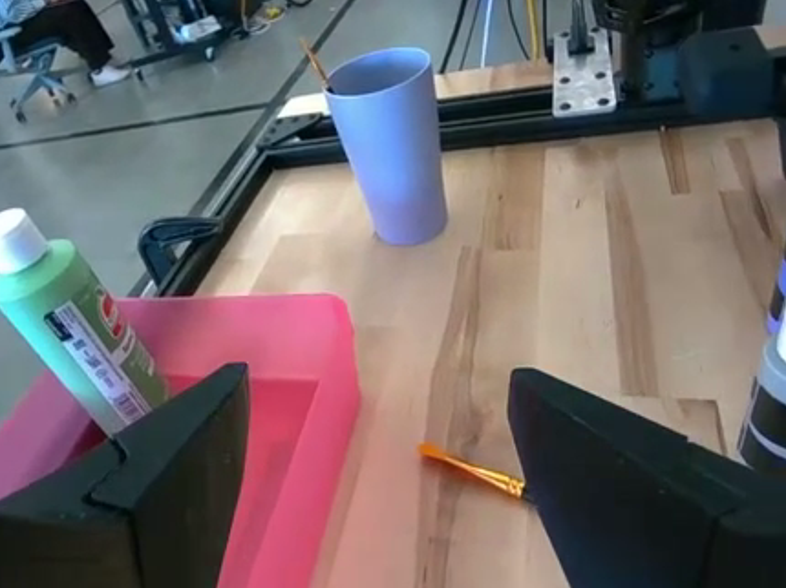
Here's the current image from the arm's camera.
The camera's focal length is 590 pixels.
With respect to the green bottle at (x=75, y=325), the fingertips show up on the right side of the frame.
Direction to move the gripper sideways, toward the pink tray at (x=287, y=344): left.
